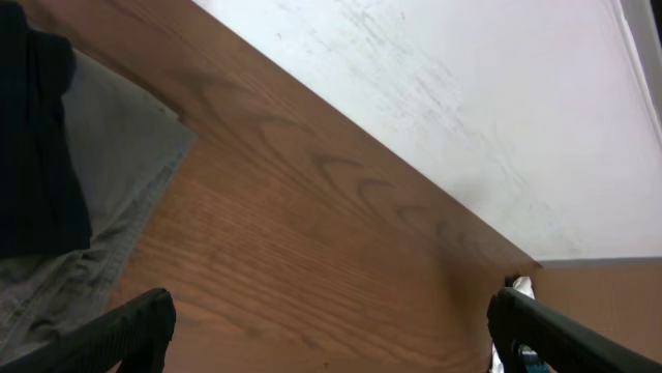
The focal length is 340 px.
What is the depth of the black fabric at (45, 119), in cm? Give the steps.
Actual size ≈ 16.0 cm
Endpoints: (45, 33), (45, 253)
Size in the image = 253 − 33 = 220 px
Depth = focal length × actual size / size in the image = 340 × 16.0 / 220 = 24.7 cm
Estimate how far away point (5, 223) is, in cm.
21.3
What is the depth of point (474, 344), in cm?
70.4
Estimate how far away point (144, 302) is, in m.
0.080
